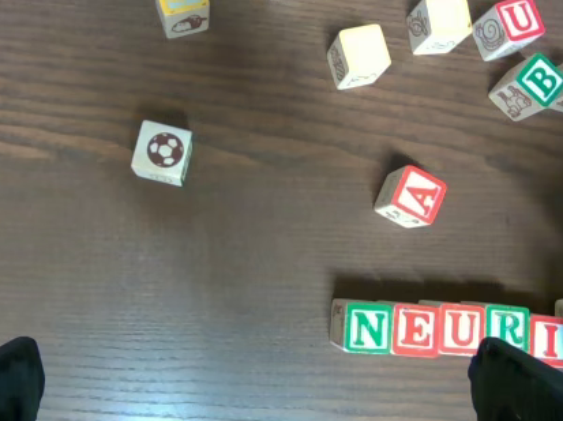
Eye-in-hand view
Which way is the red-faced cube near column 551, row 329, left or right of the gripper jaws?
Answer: Right
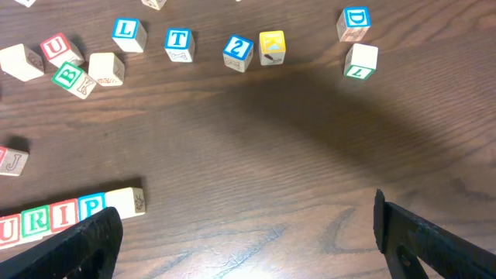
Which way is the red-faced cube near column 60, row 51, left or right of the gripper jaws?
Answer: Left
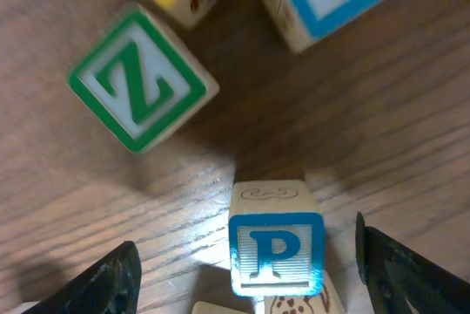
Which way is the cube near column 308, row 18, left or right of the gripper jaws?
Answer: Right
